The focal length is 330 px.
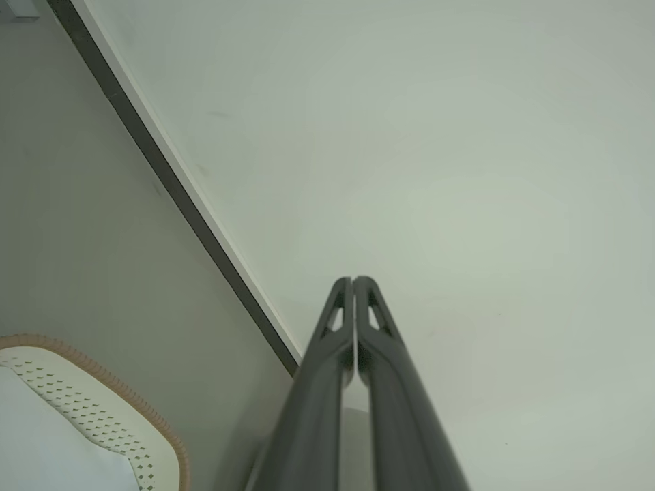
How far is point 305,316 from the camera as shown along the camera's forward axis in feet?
2.78

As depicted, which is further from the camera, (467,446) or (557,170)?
(467,446)

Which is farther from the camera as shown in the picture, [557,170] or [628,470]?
[628,470]

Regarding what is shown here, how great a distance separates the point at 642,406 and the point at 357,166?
40.18 inches

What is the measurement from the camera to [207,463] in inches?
24.45

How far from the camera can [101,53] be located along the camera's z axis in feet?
1.99

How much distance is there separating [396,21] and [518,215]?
41.1 centimetres

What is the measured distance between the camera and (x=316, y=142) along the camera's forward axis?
63.3cm

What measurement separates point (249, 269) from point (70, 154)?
1.305ft

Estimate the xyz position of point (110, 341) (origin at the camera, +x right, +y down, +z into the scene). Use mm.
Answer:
(-343, 153, 528)

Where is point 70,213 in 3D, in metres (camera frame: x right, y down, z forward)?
(-0.404, -0.050, 0.534)

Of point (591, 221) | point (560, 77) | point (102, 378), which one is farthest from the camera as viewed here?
point (591, 221)

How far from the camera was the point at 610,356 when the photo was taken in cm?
75.0

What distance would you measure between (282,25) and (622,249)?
30.14 inches

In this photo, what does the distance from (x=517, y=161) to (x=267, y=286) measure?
0.60 m

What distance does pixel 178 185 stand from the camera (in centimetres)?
71.8

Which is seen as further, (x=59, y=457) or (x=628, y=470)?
(x=628, y=470)

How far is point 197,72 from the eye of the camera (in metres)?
0.61

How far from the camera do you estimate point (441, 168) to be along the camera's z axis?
61.6 centimetres

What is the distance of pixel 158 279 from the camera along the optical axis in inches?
25.66

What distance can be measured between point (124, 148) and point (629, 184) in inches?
37.60

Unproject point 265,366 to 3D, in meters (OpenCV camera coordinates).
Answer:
(-0.164, 0.322, 0.874)

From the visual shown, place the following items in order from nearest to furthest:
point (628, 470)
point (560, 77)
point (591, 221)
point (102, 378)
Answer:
point (102, 378)
point (560, 77)
point (591, 221)
point (628, 470)
